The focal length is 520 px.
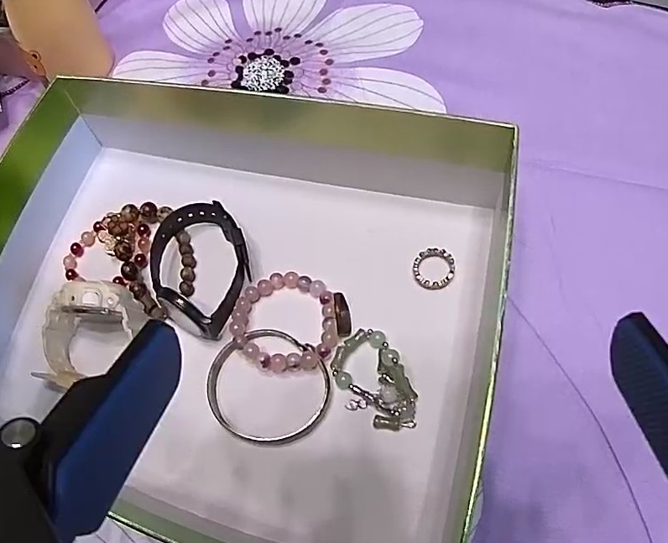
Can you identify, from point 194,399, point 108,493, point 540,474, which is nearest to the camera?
point 108,493

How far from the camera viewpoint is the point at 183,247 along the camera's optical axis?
0.952 ft

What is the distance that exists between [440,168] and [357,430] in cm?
13.9

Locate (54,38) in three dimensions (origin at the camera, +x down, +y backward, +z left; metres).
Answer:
(-0.160, -0.317, 0.216)

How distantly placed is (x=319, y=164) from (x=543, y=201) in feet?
0.432

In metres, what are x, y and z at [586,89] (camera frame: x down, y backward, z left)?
(-0.123, -0.312, -0.175)

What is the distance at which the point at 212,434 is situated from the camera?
9.82 inches

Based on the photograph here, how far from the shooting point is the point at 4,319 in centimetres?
27.5

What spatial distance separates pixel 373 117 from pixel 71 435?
20.0 centimetres

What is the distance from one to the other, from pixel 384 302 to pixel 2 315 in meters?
0.233

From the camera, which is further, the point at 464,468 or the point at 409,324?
the point at 409,324

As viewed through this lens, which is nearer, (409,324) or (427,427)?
(427,427)

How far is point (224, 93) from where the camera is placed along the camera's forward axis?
249mm

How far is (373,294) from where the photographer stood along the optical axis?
27.1 cm

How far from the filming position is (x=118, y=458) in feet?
0.274

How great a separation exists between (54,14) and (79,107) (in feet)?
0.288

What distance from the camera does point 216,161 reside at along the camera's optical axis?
0.310 metres

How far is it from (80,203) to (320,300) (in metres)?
0.182

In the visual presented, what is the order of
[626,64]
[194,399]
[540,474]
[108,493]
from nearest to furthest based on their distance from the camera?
[108,493] < [540,474] < [194,399] < [626,64]

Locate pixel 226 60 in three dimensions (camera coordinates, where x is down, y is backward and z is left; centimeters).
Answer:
(-15.6, -36.2, 8.5)

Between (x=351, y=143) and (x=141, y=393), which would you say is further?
(x=351, y=143)

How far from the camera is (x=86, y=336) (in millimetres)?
279

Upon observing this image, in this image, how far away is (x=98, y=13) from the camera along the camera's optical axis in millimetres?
417
